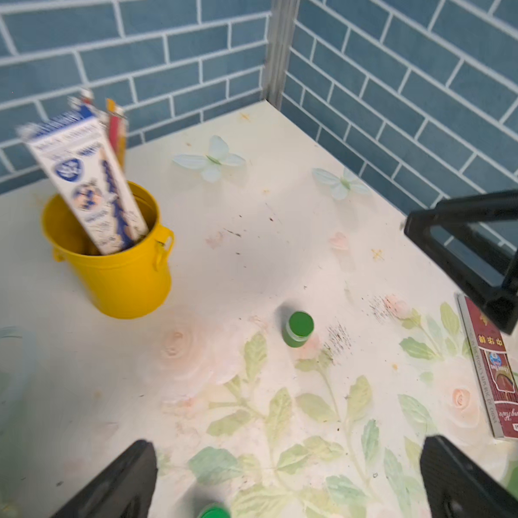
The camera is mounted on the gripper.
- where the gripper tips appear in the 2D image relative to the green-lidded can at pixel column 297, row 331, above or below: Below
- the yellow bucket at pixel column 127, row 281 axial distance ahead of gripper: 19.1 centimetres
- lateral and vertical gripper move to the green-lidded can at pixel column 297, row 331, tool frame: Right by 0.9 centimetres, down by 11.9 centimetres
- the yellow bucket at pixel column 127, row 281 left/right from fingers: Left by 15.9 centimetres
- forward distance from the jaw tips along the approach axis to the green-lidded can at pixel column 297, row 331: 21.5 centimetres
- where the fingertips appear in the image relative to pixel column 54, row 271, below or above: Below
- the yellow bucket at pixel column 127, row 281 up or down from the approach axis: Down
